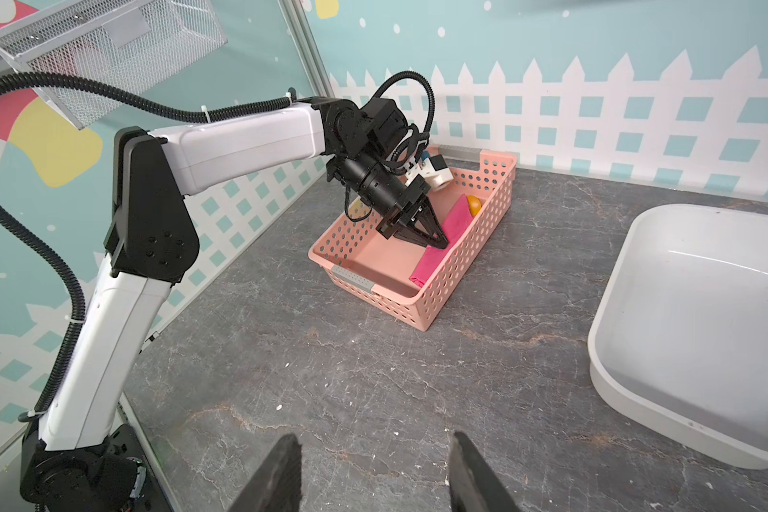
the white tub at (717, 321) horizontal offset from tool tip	right: 37.1 cm
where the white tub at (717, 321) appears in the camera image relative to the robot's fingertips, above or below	above
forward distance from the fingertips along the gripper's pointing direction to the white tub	21.9 cm
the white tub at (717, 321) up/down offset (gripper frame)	down: 10.9 cm
